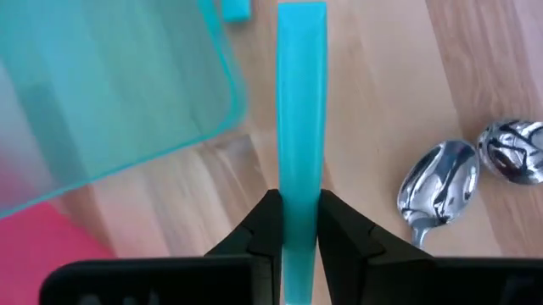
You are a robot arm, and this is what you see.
A gripper closing on the spoon at 439,182 needs an opening of about 39 millimeters.
Tip to tip, the spoon at 439,182 measures about 57 millimeters.
The segment joining the spoon at 439,182 and the teal handle at 302,16 has a length of 128 millimeters.
The camera sees the spoon at 439,182 at a depth of 160 millimeters.
